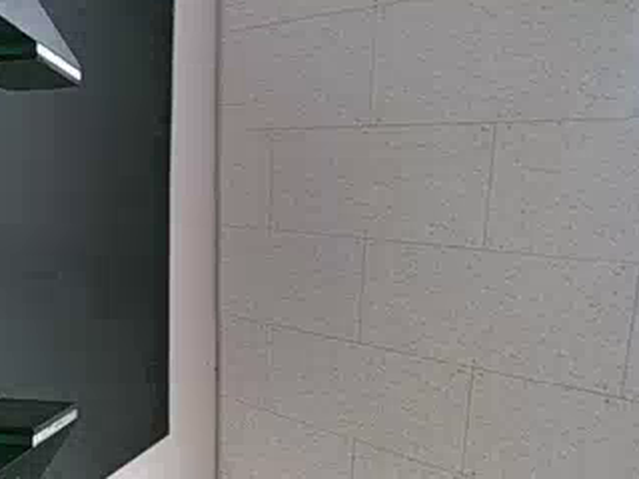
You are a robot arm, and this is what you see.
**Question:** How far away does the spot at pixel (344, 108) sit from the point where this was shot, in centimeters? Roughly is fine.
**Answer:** It's 116 centimeters away.

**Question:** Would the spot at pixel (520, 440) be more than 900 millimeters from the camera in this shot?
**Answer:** yes

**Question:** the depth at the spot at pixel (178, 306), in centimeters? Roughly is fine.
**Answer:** Looks like 123 centimeters.

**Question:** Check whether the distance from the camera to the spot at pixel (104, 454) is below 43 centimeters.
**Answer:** no

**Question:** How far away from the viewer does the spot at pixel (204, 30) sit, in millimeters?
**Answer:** That's 1224 millimeters.

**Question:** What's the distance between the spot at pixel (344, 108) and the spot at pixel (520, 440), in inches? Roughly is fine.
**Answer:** roughly 37 inches

